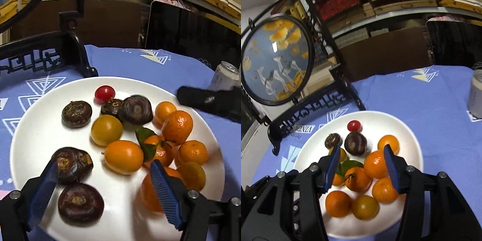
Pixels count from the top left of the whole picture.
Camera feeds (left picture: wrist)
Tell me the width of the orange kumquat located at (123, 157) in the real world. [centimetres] 4 centimetres or so.
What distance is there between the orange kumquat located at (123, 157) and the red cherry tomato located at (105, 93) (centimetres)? Close to 11 centimetres.
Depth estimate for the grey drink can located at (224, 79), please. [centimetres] That's 28 centimetres.
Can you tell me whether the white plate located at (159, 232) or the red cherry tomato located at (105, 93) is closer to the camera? The nearer one is the white plate.
